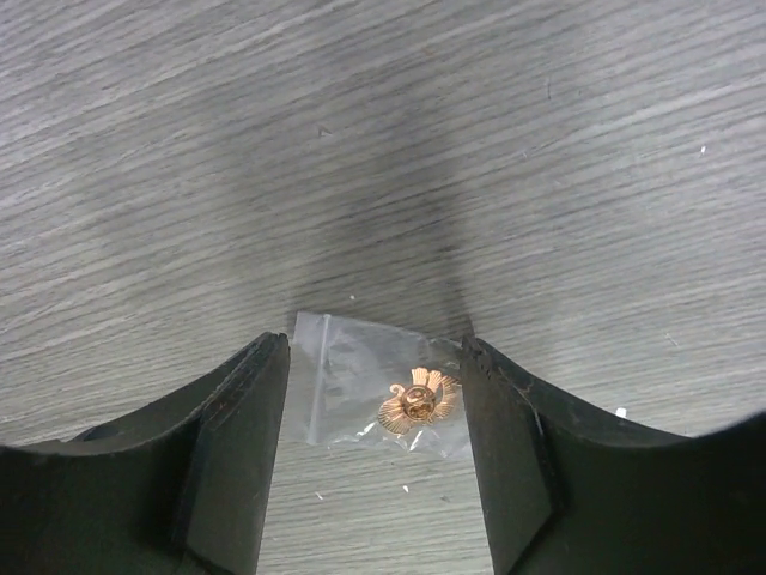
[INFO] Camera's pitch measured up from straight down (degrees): 22
